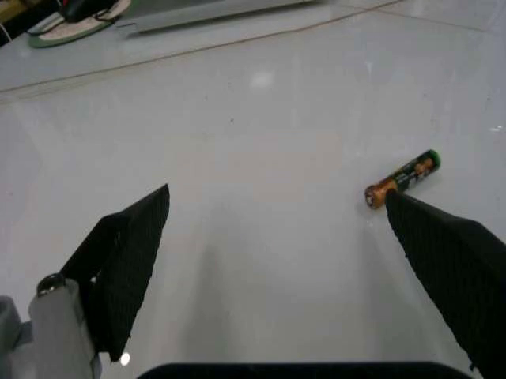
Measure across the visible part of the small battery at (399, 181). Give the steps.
Real size ≈ 4.2 cm
Edges: (366, 202), (438, 157)
Size in the image = √((438 - 366)² + (202 - 157)²) = 85 px
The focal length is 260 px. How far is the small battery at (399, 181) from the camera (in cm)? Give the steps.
Distance = focal length × real size / size in the image = 260 × 4.2 / 85 = 12.8 cm
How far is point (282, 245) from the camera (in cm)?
12.8
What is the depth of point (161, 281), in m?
0.129
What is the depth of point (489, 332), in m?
0.069
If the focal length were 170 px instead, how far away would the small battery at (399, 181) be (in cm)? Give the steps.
Distance = focal length × real size / size in the image = 170 × 4.2 / 85 = 8.4 cm
